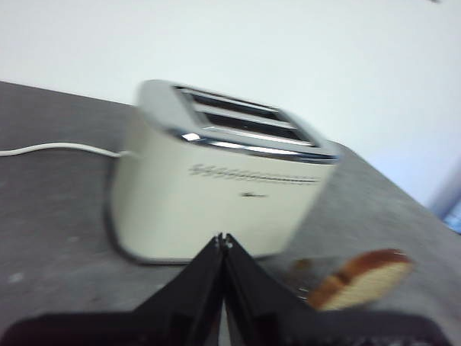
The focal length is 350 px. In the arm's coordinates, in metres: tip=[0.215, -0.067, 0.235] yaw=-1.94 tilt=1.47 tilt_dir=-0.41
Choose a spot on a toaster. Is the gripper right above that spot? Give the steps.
Toaster: at (212, 163)
Where the gripper would land: below the picture
Gap right in the picture ≈ 0.009 m
Gap up in the picture ≈ 0.206 m
Picture right, in the arm's axes = (cos(yaw), sin(yaw)) = (cos(-1.94), sin(-1.94)) = (-0.361, -0.933)
Picture up, in the arm's axes = (-sin(yaw), cos(yaw)) = (0.933, -0.361)
Move = gap right * picture right + gap up * picture up = 0.009 * (-0.361, -0.933) + 0.206 * (0.933, -0.361) = (0.189, -0.083) m
Goal = tip + move = (0.215, -0.067) + (0.189, -0.083) = (0.404, -0.150) m
Distance to move = sqrt(0.189^2 + (-0.083)^2) = 0.206 m
Lined up (within 0.02 m)? 0.206 >= 0.02, so no
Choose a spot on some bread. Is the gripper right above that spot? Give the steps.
Bread: at (372, 273)
Where the gripper would land: below the picture
Gap right in the picture ≈ 0.186 m
Gap up in the picture ≈ 0.161 m
Picture right, in the arm's axes = (cos(yaw), sin(yaw)) = (cos(-1.94), sin(-1.94)) = (-0.361, -0.933)
Picture up, in the arm's axes = (-sin(yaw), cos(yaw)) = (0.933, -0.361)
Move = gap right * picture right + gap up * picture up = 0.186 * (-0.361, -0.933) + 0.161 * (0.933, -0.361) = (0.083, -0.232) m
Goal = tip + move = (0.215, -0.067) + (0.083, -0.232) = (0.298, -0.299) m
Distance to move = sqrt(0.083^2 + (-0.232)^2) = 0.246 m
Lined up (within 0.02 m)? 0.246 >= 0.02, so no
